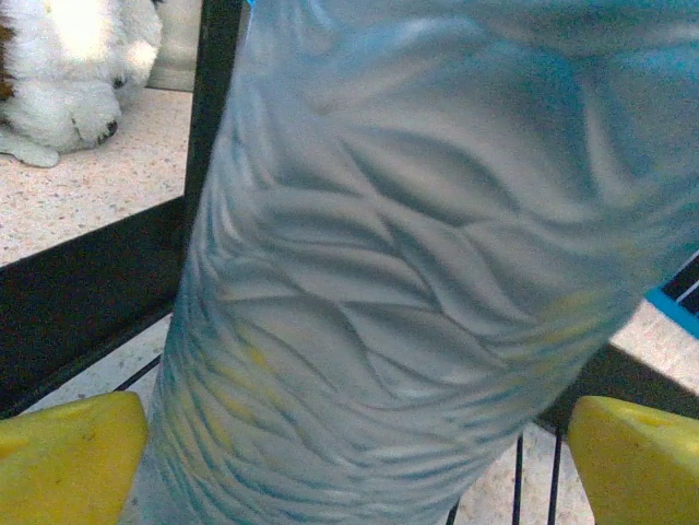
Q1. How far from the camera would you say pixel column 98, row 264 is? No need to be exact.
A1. 0.14 m

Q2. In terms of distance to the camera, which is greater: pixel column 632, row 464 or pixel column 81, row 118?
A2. pixel column 81, row 118

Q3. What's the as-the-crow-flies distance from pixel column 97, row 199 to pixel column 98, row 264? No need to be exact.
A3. 0.10 m

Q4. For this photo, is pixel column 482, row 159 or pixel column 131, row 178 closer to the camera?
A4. pixel column 482, row 159

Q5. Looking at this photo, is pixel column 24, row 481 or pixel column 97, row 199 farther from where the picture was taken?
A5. pixel column 97, row 199

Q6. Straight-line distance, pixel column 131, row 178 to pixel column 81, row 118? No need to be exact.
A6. 0.04 m

